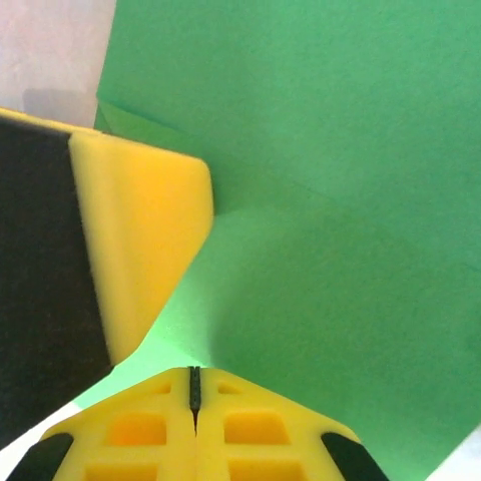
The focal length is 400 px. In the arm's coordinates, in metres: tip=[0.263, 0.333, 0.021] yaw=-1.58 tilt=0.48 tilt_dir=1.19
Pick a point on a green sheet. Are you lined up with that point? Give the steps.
Green sheet: at (349, 283)
Going straight down, the gripper lands at: (214, 365)
Gap right in the image ~ 0.031 m
Gap up in the image ~ 0.028 m
Image right, in the arm's axes = (cos(yaw), sin(yaw)) = (cos(-1.58), sin(-1.58)) = (-0.009, -1.000)
Image up, in the arm's axes = (-sin(yaw), cos(yaw)) = (1.000, -0.009)
Move = gap right * image right + gap up * image up = 0.031 * (-0.009, -1.000) + 0.028 * (1.000, -0.009) = (0.028, -0.031) m
Goal = tip + move = (0.263, 0.333) + (0.028, -0.031) = (0.291, 0.302) m
Distance to move = sqrt(0.028**2 + (-0.031)**2) = 0.042 m
Lined up (within 0.02 m)? 0.042 >= 0.02, so no
